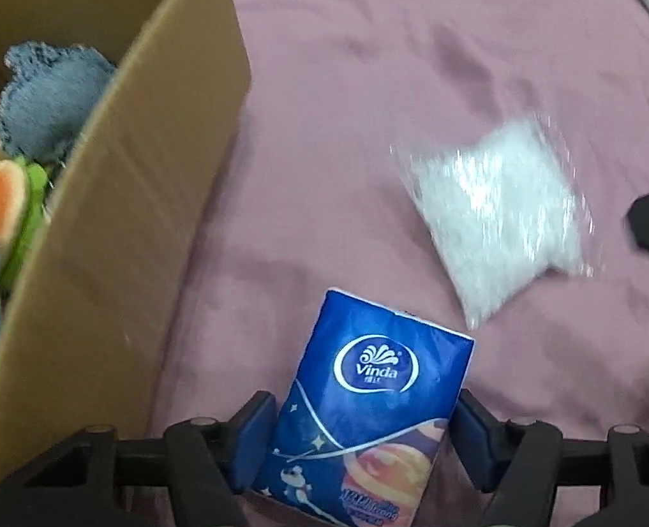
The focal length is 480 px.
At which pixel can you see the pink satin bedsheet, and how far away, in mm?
(369, 51), 228 mm

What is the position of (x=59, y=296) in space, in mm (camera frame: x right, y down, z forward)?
(-60, 7, 95)

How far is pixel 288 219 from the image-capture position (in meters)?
0.19

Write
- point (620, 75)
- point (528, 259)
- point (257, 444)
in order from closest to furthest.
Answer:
point (257, 444)
point (528, 259)
point (620, 75)

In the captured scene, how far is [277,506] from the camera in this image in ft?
0.46

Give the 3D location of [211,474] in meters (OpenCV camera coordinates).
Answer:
(-0.021, 0.037, 0.077)

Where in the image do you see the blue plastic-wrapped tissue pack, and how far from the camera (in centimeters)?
(379,404), 12.5 centimeters

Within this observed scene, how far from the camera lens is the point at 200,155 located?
159mm

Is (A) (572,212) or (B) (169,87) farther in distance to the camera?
(A) (572,212)

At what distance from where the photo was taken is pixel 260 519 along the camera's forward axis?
0.460 feet

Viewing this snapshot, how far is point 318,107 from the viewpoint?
0.21m

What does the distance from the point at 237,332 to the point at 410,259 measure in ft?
0.24

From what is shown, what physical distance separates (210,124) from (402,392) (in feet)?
0.37

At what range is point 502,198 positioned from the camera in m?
0.17

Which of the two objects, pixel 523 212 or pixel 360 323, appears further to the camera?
pixel 523 212

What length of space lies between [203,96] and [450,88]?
0.13 meters

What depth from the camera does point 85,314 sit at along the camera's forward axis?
106mm

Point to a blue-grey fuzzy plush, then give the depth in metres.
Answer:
(49, 96), 0.174 metres

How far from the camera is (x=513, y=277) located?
16.9cm

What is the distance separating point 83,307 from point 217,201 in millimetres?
101

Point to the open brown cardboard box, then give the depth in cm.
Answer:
[113,243], 11.5 cm
